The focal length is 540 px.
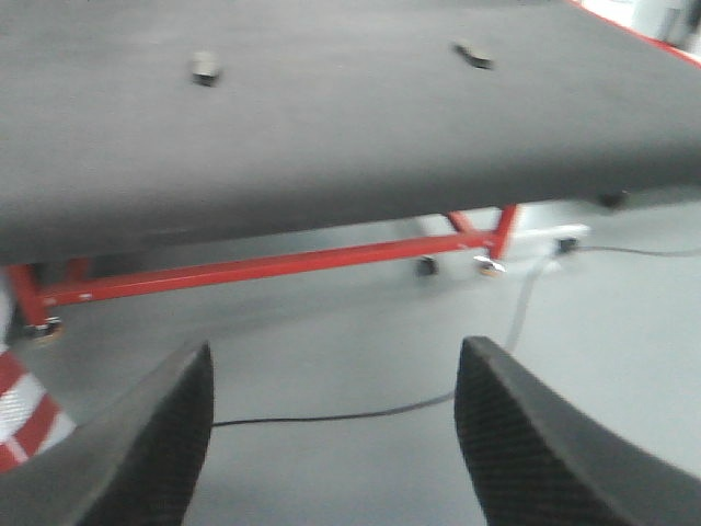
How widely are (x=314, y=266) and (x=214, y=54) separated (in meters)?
0.782

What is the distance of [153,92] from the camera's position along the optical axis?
754 mm

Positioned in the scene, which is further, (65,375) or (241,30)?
(65,375)

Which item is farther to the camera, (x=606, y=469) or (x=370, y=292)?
(x=370, y=292)

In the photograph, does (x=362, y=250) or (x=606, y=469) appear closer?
(x=606, y=469)

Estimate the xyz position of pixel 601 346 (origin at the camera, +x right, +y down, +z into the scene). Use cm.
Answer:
(73.4, 30.0, 152.9)

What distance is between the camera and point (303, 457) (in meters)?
1.230

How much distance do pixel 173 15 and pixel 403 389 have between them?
999 millimetres

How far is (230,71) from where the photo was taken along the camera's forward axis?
0.822m

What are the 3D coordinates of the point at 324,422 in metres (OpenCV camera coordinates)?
(-0.035, 0.437, 1.299)

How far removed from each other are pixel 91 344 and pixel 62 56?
0.847 m

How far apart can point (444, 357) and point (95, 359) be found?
2.992ft

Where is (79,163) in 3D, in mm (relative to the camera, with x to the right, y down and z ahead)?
(-292, -85, 611)

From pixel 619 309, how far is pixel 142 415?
5.905 ft

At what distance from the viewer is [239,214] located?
60.5cm

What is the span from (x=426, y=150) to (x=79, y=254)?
1.364ft

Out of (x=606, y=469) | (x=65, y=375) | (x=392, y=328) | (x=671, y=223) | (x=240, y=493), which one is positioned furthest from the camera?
(x=671, y=223)

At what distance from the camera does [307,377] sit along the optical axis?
1396 mm

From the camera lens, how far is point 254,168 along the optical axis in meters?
0.620

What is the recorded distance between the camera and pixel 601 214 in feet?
6.659

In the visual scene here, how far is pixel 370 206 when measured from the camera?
0.641 metres

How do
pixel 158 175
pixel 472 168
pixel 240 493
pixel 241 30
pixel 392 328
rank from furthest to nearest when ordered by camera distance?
pixel 392 328 > pixel 240 493 > pixel 241 30 > pixel 472 168 > pixel 158 175

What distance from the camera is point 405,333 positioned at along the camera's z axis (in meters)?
1.525
